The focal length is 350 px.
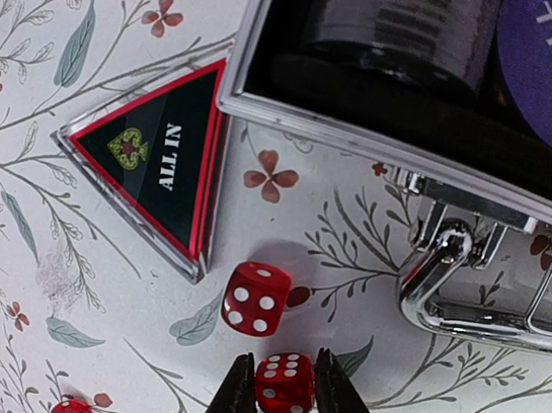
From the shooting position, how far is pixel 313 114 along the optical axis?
0.061m

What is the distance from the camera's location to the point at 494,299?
0.297ft

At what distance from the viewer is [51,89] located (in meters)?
0.104

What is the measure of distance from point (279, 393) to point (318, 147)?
6.8 cm

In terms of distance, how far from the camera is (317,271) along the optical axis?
0.098 metres

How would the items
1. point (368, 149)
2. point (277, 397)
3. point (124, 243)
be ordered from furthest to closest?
point (124, 243)
point (277, 397)
point (368, 149)

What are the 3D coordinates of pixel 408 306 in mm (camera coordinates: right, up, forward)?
(34, -26, 82)

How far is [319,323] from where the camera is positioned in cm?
10.0

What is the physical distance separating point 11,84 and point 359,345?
0.163 meters

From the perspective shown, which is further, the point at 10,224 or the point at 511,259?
the point at 10,224

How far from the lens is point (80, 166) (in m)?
0.100

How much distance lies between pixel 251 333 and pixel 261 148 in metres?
0.050

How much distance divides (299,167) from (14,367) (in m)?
0.172

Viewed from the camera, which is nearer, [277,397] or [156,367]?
[277,397]

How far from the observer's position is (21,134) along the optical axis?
0.109 meters

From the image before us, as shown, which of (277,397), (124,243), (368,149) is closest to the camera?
(368,149)

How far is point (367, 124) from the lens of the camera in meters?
0.059

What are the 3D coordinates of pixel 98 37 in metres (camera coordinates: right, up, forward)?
(-0.062, 0.058, 0.099)

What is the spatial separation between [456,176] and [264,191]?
0.175ft

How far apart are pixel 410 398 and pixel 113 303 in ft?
0.354

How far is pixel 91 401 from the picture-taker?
0.397 feet

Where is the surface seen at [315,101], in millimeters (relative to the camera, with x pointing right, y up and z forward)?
(7, 19, 59)

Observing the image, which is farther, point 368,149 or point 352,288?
point 352,288
